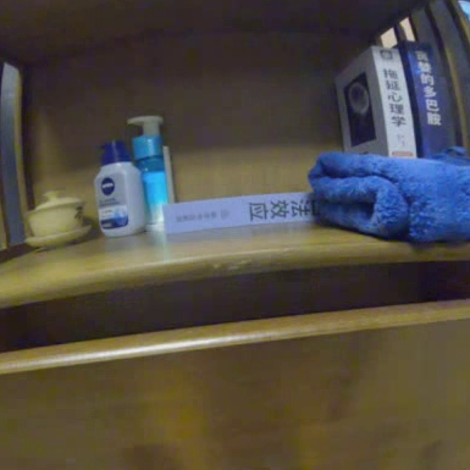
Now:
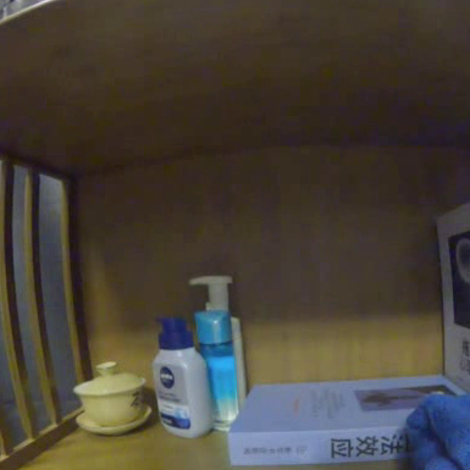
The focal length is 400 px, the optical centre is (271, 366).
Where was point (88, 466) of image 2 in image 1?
[36, 260]
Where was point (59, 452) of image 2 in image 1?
[8, 262]
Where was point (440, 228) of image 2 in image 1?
[337, 84]
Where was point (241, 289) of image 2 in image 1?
[170, 130]
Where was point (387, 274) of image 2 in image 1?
[292, 117]
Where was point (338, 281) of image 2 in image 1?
[250, 123]
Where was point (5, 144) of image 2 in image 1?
out of view
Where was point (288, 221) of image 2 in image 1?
[209, 81]
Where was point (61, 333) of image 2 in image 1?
[12, 181]
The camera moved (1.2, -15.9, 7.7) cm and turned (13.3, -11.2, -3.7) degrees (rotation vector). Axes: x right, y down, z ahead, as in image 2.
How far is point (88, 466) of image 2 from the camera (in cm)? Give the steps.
Match in image 1: (36, 260)
Lens distortion: too large to triangulate
Depth by eye ≈ 33.9 cm
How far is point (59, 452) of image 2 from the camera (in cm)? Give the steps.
Match in image 1: (8, 262)
Lens distortion: too large to triangulate
Depth by eye ≈ 37.4 cm
